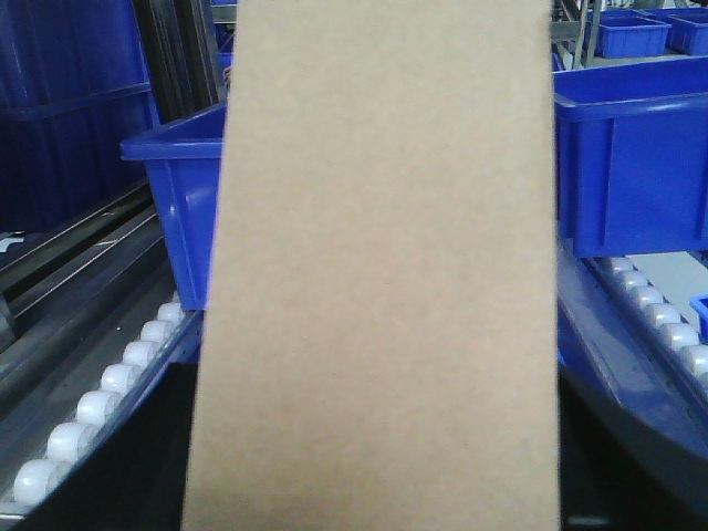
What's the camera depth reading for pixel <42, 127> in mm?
705 mm.
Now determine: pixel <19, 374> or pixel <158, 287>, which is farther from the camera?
Pixel <158, 287>.
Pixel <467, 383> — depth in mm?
80 mm.
